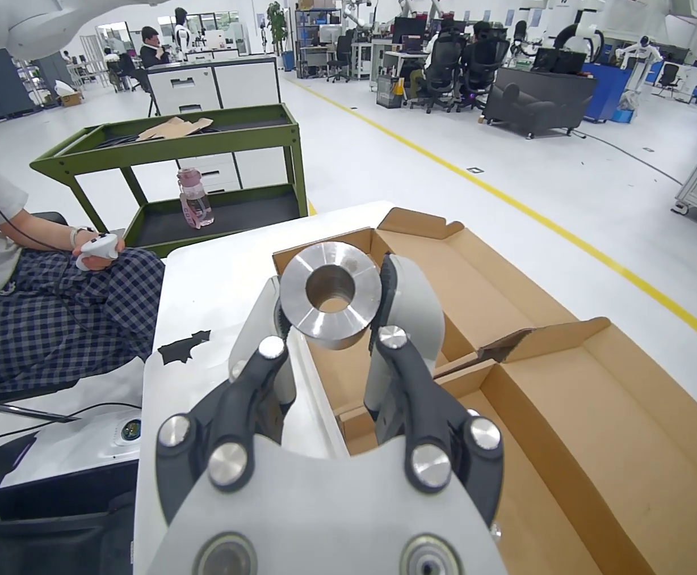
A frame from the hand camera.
**Question:** What is the depth separation between the spot at pixel <447, 99> and the spot at pixel <334, 86>, the farther of the two (meters)? No need to be exact. Leave out the unit.
**Answer:** 1.2

**Question:** How far does the spot at pixel <519, 221> lie from the point of view of this shot (meters)? No need to be exact. Leave out the unit.
**Answer:** 1.7

**Question:** Which would the camera see as farther away: the spot at pixel <117, 81> or the spot at pixel <376, 126>?
**Answer:** spot at pixel <117, 81>

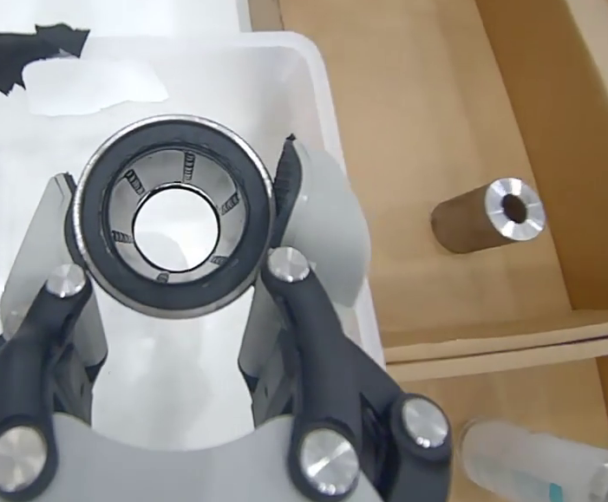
**Question:** How far does the spot at pixel <490, 73> lie from the point of view of this shot (meters)? No need to be exact. Leave out the unit.
**Answer:** 0.3

**Question:** Which would the camera see as farther away: the spot at pixel <182, 296> or the spot at pixel <190, 23>?
**Answer:** spot at pixel <190, 23>

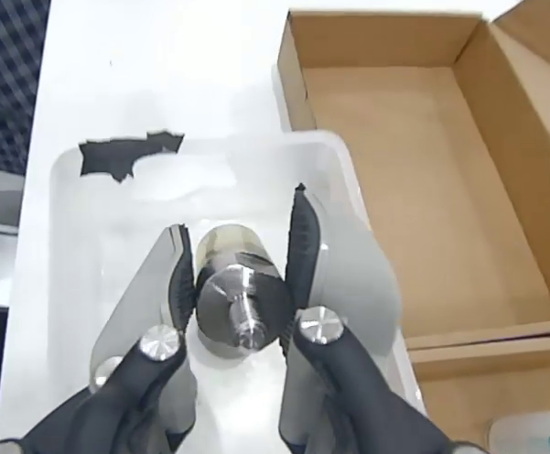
**Question:** How far does the spot at pixel <384, 204> lie from the point of view of this shot (meters)? No need to be exact. Leave out the unit.
**Answer:** 0.4

**Question:** Which would the camera see as farther away: the spot at pixel <462, 281> or the spot at pixel <164, 14>?
**Answer:** spot at pixel <164, 14>

